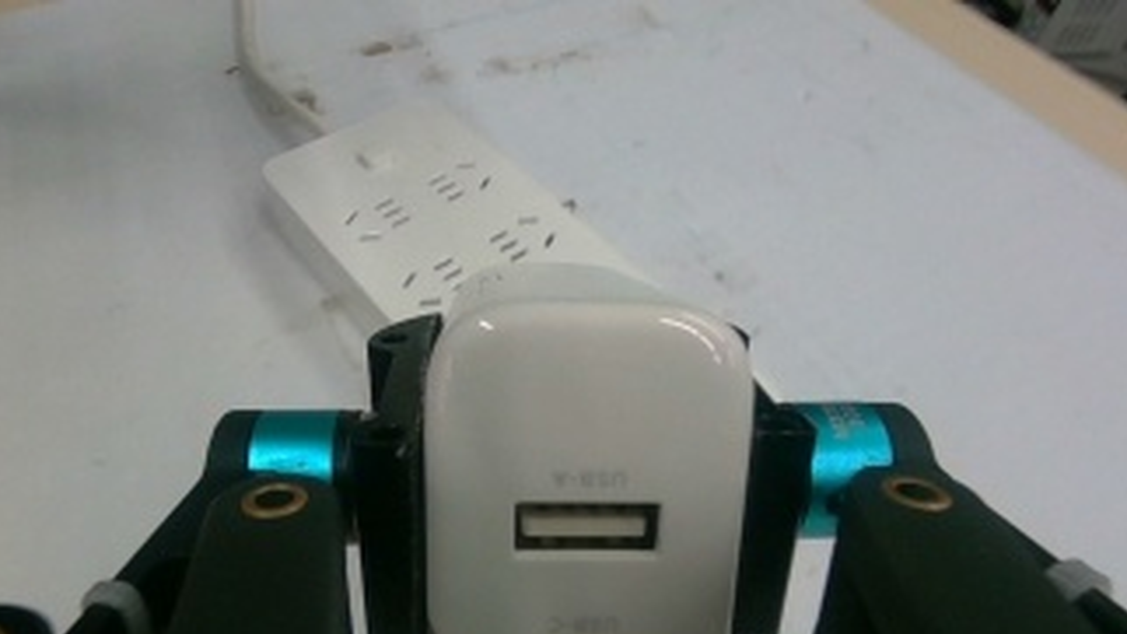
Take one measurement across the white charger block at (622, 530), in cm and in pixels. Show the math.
Physical size ≈ 3.4 cm
Edges: (428, 530), (736, 530)
Size in pixels = 736 − 428 = 308 px
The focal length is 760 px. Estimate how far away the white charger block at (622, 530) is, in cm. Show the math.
Distance = focal length × physical size / size in pixels = 760 × 3.4 / 308 = 8.4 cm
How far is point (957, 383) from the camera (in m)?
0.28
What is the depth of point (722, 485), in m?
0.08
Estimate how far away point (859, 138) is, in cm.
37.1
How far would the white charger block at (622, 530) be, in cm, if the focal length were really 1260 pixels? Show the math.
Distance = focal length × physical size / size in pixels = 1260 × 3.4 / 308 = 13.9 cm
